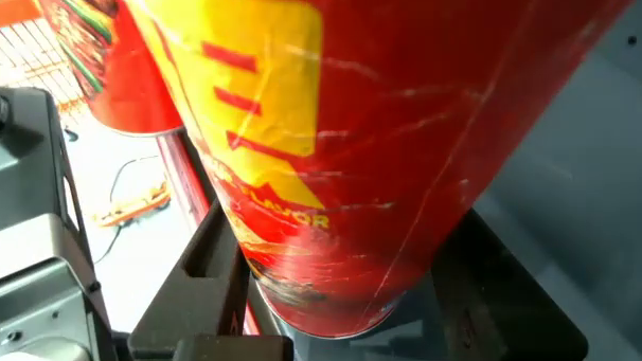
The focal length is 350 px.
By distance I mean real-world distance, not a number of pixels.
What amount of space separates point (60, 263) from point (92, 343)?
77 millimetres

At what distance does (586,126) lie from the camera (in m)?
0.233

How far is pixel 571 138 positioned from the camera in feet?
0.749

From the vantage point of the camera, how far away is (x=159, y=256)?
1174 millimetres

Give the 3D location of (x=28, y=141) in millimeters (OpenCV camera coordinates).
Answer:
(-327, -44, 377)

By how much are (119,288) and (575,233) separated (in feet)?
4.185

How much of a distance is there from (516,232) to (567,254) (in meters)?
0.026

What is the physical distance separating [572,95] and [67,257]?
43.6cm

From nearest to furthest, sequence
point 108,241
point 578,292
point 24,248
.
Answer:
point 578,292, point 24,248, point 108,241

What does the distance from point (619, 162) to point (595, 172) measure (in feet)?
0.059

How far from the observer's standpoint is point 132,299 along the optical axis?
43.48 inches

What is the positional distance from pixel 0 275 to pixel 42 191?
0.306 ft

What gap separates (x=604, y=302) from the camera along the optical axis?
17.3 cm

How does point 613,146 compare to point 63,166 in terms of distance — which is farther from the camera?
point 63,166

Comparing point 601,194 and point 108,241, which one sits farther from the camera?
point 108,241

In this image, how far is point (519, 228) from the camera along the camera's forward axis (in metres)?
0.198

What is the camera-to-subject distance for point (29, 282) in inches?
11.51

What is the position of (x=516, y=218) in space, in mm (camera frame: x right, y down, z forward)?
(112, 22, 201)

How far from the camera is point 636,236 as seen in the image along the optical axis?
0.628ft

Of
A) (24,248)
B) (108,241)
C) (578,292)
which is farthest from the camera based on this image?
(108,241)

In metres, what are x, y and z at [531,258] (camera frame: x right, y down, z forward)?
(0.113, 0.042, 0.188)

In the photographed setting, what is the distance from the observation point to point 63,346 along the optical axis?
0.927 feet

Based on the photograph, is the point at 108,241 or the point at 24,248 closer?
the point at 24,248
